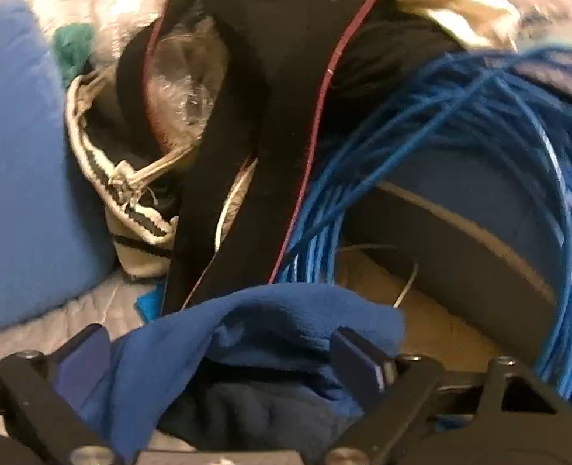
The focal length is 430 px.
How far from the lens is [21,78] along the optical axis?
34.0cm

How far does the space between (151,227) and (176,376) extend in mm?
192

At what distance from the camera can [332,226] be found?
1.005ft

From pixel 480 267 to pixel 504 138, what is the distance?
8.1cm

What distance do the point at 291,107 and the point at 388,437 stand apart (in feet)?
0.82

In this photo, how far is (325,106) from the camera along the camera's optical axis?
0.28 m

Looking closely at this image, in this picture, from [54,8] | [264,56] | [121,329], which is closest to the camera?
[264,56]

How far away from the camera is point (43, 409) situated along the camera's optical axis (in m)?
0.06

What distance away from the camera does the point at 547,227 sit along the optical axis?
201mm

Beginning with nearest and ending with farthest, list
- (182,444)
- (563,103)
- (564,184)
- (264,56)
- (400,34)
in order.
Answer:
(564,184) < (563,103) < (182,444) < (400,34) < (264,56)

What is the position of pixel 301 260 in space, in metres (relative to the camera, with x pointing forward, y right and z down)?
(0.296, 0.010, 0.019)

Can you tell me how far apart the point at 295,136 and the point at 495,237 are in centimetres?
14.1

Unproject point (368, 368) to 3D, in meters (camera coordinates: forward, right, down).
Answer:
(0.107, 0.022, 0.034)

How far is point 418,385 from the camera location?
0.272 feet

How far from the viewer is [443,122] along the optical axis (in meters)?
0.22

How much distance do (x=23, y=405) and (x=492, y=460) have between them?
7.9 centimetres

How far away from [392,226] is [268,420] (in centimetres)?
16.9

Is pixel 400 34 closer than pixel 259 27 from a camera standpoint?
Yes

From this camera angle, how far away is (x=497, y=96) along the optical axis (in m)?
0.22

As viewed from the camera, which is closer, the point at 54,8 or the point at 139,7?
the point at 139,7

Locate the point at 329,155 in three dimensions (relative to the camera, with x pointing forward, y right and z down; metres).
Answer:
(0.295, 0.030, -0.052)

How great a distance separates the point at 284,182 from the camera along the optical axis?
0.924 ft

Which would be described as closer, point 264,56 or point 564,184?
point 564,184
